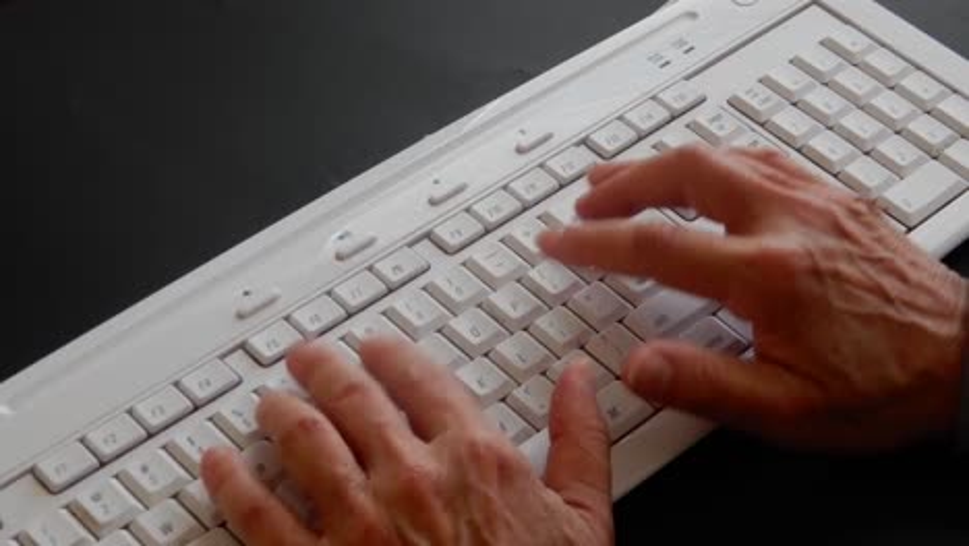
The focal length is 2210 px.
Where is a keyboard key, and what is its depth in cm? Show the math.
Pixel: (665, 313)
Edges: (626, 325), (709, 300)
Size in pixels = √((709 − 626)² + (325 − 300)²) = 87 px
Real size ≈ 3.6 cm
Depth = focal length × real size / size in pixels = 2210 × 3.6 / 87 = 91.4 cm
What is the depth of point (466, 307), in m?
0.909
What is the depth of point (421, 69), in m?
1.067
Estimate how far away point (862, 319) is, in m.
0.925
